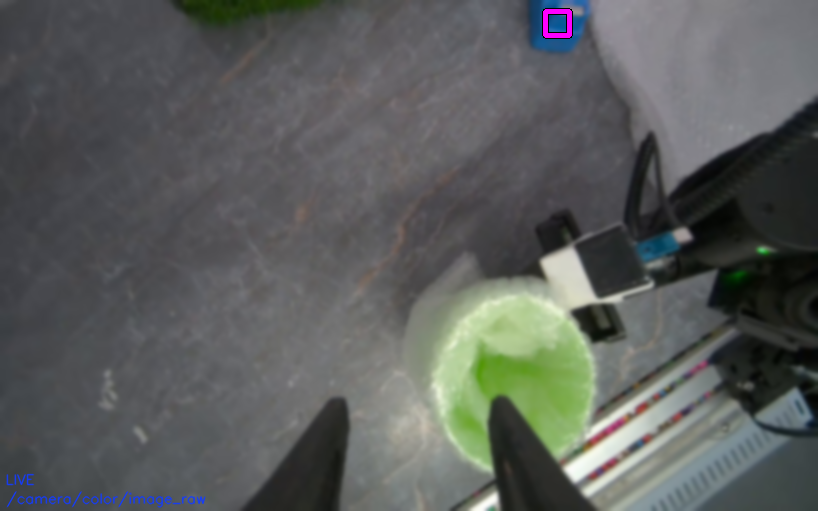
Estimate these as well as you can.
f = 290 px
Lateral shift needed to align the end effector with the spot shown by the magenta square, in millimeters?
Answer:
right by 157 millimetres
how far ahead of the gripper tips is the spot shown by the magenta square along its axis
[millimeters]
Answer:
321 millimetres
